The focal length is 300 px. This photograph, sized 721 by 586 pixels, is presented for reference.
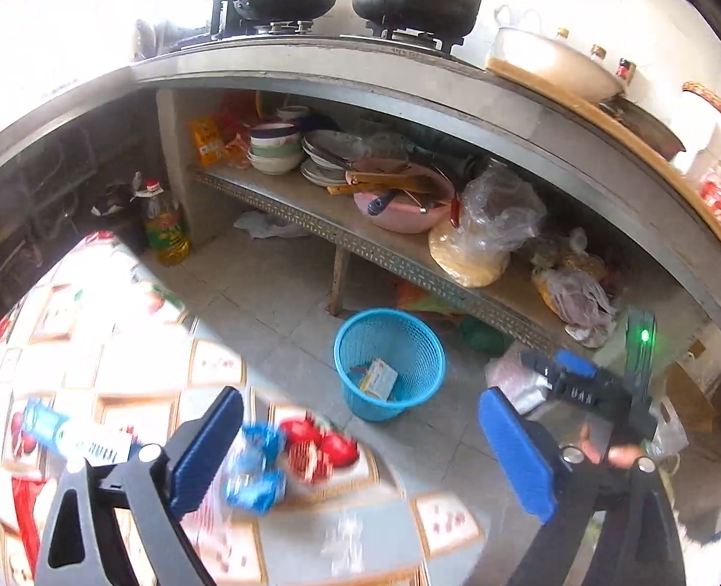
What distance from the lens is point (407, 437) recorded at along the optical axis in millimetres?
723

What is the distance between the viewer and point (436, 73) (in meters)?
0.310

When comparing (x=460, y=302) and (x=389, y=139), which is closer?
(x=460, y=302)

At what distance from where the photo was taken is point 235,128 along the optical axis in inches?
33.79

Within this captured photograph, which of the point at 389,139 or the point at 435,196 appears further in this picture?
the point at 389,139

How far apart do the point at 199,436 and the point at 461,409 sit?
2.782 feet

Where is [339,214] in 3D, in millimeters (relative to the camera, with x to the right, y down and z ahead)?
(-51, -191, 714)

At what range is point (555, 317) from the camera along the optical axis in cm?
59.1

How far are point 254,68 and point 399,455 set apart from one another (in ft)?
3.011

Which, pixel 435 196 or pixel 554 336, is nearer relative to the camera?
pixel 554 336

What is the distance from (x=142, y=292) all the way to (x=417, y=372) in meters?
0.649

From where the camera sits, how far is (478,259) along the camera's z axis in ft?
1.898

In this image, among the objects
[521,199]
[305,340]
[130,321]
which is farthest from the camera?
[305,340]

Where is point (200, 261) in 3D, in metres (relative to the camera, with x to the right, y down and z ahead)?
(-0.602, -0.124, 1.026)

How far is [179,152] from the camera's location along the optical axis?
0.769 metres

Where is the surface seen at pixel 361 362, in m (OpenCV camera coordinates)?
(0.002, 0.189, 0.809)

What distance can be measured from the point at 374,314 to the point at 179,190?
806 mm

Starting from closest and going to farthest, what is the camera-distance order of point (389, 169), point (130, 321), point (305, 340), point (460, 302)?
point (130, 321)
point (460, 302)
point (389, 169)
point (305, 340)

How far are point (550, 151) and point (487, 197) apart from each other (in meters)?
0.209

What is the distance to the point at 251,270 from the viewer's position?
3.399ft

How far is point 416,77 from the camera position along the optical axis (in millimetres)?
325

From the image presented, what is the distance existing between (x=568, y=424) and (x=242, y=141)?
4.203 feet

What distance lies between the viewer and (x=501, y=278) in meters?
0.647
